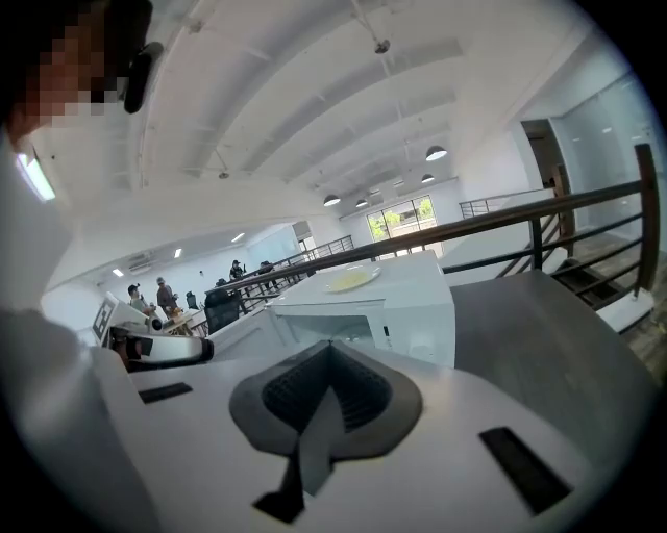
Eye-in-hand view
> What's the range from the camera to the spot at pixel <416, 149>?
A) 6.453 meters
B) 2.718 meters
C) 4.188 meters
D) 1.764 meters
C)
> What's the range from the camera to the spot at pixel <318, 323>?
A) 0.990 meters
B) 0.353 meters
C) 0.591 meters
C)
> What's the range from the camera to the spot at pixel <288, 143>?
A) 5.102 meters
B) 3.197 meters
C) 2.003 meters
B)
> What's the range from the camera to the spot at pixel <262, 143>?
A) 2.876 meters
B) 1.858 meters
A)
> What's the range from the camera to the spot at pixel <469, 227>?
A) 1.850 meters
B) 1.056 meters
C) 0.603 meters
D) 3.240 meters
C)
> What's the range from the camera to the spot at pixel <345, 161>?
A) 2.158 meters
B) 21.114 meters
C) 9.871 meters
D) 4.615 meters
D)
